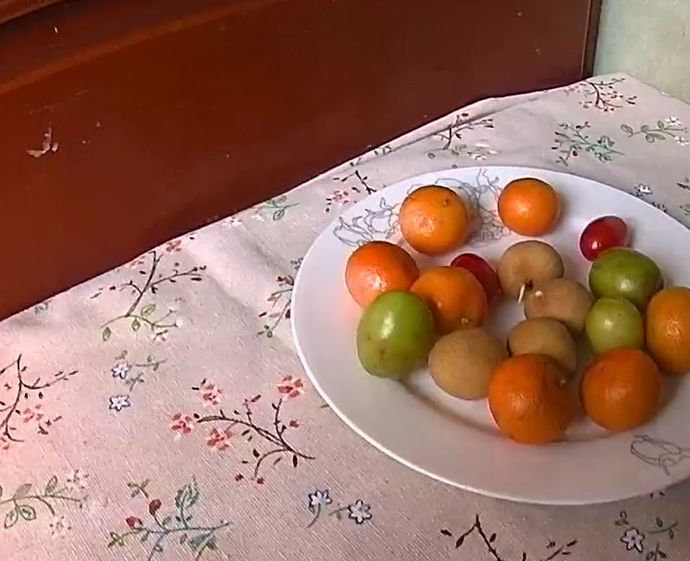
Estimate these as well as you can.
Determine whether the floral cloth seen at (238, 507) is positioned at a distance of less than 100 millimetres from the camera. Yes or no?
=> no
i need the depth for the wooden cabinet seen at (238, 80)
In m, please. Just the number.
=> 0.337
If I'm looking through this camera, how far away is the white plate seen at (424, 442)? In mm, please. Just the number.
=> 234
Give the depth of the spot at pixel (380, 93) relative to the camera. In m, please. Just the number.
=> 0.393
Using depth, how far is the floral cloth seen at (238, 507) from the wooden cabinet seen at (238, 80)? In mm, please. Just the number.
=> 211
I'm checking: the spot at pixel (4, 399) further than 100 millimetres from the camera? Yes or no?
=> yes
